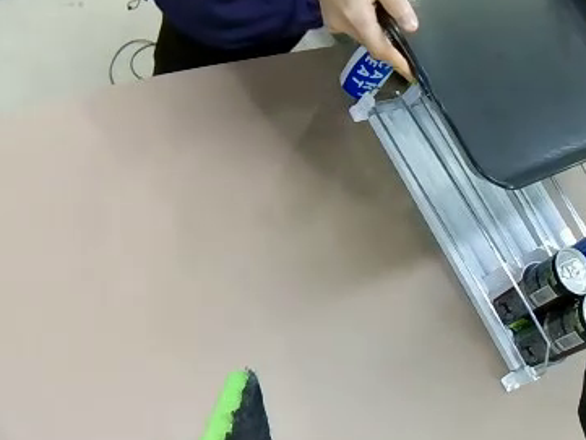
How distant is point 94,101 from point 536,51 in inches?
19.05

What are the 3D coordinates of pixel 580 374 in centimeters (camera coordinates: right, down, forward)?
(35.1, 19.5, 65.2)

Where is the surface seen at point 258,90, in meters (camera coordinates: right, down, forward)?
(-0.041, -0.149, 0.667)

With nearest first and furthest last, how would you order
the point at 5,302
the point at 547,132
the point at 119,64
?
the point at 5,302, the point at 547,132, the point at 119,64

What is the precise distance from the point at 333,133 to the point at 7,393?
0.45 meters

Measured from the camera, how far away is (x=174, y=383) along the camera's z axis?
49.8cm

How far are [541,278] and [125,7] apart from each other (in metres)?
1.67

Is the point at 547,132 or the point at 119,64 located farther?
the point at 119,64

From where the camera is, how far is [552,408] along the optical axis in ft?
2.02

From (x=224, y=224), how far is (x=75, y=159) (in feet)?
0.53

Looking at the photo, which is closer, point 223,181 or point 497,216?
point 223,181

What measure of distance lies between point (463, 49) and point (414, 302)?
27.0 centimetres

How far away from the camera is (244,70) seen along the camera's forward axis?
2.200 feet

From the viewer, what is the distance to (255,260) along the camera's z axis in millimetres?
575

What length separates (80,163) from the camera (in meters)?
0.55

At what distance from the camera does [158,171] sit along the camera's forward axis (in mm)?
581

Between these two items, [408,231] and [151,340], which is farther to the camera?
[408,231]

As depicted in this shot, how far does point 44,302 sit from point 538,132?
48.5cm

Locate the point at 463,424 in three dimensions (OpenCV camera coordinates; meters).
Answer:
(0.172, 0.215, 0.569)

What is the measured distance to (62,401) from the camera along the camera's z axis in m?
0.46

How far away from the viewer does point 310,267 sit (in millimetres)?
592

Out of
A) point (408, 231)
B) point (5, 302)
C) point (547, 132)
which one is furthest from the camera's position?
point (408, 231)

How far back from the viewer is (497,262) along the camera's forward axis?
0.67m
